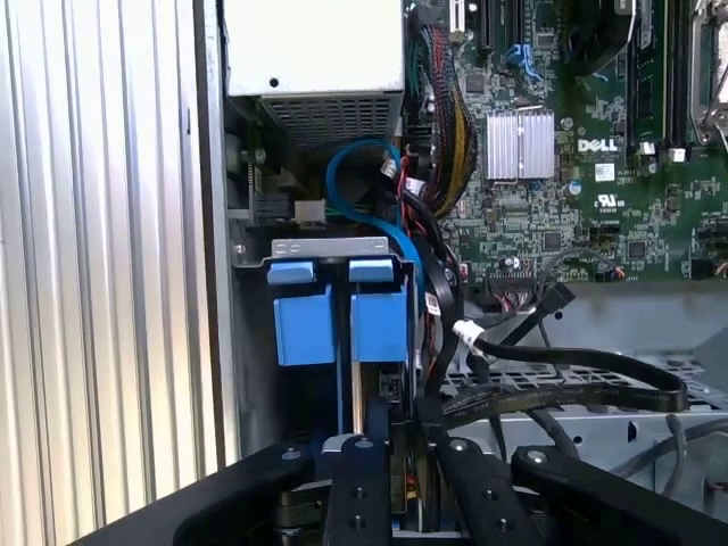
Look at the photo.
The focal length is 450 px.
**Question:** As seen in the photo, which lies farther from the camera: the spot at (x=679, y=162) or the disk at pixel (x=305, y=331)?
**Answer:** spot at (x=679, y=162)

**Question:** What depth would a depth sensor at the camera report for the spot at (x=139, y=382)? [cm] Number only.
**Answer:** 32.8

**Question:** Given the spot at (x=350, y=224) and the spot at (x=469, y=190), return the one farther from the camera.
**Answer:** spot at (x=469, y=190)

**Question:** Estimate how far from the lens the spot at (x=634, y=57) is. [cm] Number only.
**Answer:** 28.5

